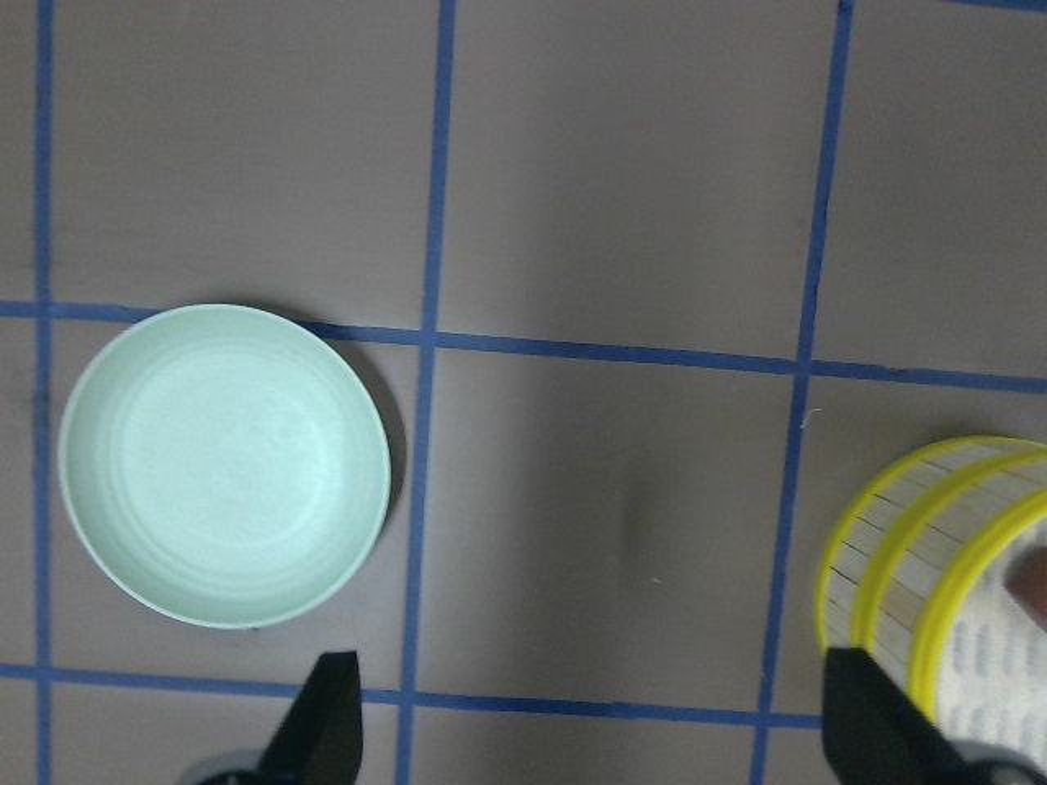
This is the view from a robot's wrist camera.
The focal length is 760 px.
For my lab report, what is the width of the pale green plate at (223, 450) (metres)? My estimate is 0.201 m.
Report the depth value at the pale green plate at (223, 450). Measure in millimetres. Maybe 485 mm.
